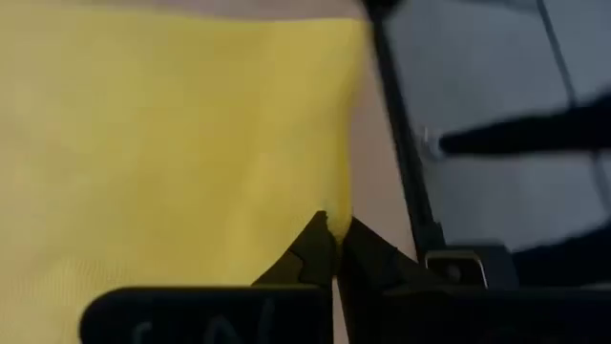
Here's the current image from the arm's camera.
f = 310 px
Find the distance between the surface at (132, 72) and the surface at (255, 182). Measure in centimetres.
about 10.0 centimetres
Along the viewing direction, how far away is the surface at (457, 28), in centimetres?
about 143.7 centimetres
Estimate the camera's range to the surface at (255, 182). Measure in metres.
about 0.191 metres
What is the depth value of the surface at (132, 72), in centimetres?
about 18.6 centimetres
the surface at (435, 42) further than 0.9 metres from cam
yes
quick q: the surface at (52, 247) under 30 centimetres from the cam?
yes
